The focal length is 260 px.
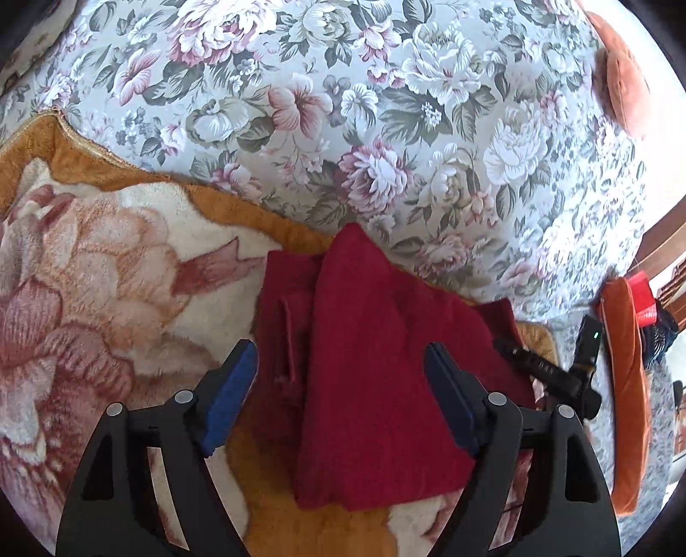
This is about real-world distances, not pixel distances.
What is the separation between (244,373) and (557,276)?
0.56 metres

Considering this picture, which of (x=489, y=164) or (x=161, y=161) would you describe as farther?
(x=489, y=164)

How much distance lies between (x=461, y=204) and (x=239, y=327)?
0.29m

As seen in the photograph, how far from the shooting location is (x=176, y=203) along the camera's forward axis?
0.21m

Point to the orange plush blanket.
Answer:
(107, 274)

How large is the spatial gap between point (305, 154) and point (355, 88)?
0.291 ft

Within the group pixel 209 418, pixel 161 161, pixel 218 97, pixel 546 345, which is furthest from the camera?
pixel 546 345

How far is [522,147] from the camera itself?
0.870 ft

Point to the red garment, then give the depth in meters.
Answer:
[377, 369], 0.206 meters

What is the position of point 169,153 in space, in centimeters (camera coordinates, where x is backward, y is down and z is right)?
(-22.5, -14.1, -18.9)

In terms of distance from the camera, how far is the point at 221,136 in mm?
222

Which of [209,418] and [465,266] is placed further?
[465,266]

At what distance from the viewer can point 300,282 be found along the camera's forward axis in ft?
0.67

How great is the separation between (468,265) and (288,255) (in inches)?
10.74

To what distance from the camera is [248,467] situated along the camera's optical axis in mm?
146

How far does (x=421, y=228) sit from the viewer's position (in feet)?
1.03

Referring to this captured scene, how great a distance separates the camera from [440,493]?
18.0cm

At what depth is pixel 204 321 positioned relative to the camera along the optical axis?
0.614 ft

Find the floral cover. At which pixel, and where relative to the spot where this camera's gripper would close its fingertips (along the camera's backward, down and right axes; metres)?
[386,107], offset (-0.098, -0.214, 0.049)

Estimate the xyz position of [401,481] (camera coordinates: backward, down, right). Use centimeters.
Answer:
(-17.4, 17.1, 5.3)
